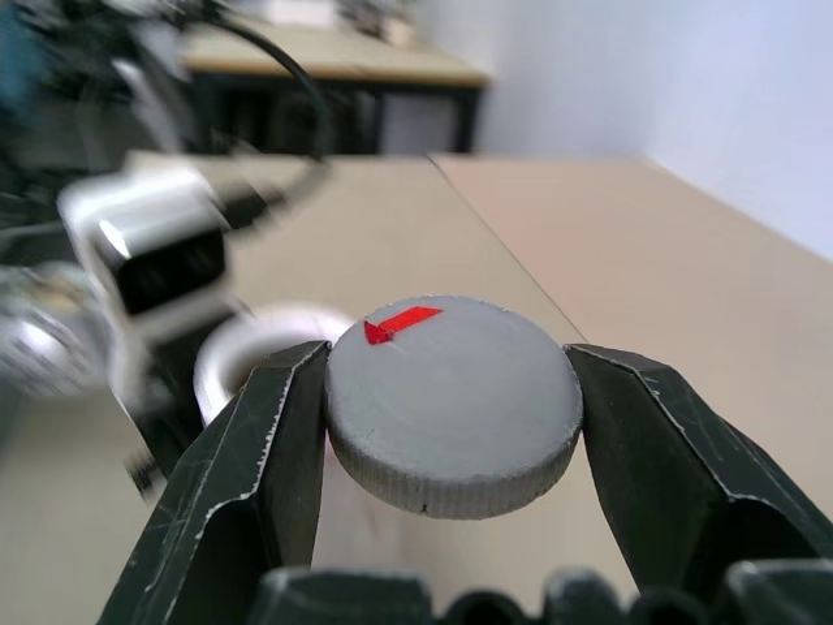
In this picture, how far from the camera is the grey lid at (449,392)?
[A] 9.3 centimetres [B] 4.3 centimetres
A
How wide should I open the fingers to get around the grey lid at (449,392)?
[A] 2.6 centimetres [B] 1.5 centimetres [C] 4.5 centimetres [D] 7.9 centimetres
C
